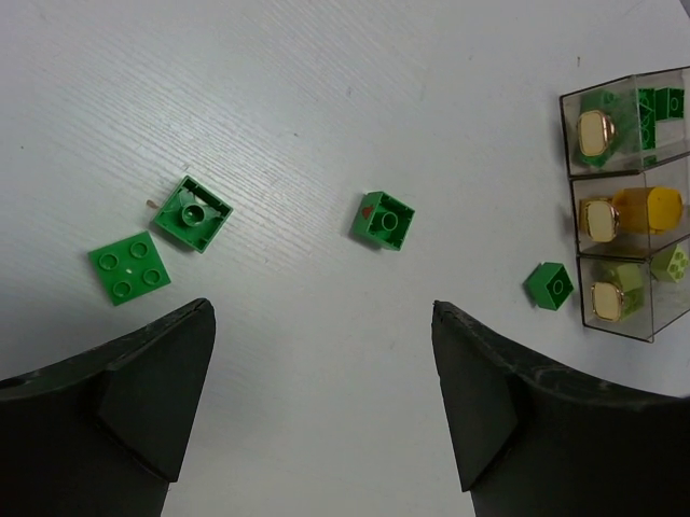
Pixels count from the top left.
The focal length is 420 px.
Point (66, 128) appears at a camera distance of 22.3 centimetres.
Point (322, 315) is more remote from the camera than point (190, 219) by 5.9 centimetres.
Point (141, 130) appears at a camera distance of 23.9 centimetres.
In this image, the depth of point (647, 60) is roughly 45.6 centimetres.
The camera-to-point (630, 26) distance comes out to 43.6 centimetres.
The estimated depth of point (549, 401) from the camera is 6.7 centimetres.
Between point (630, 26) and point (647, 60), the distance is 4.7 centimetres.
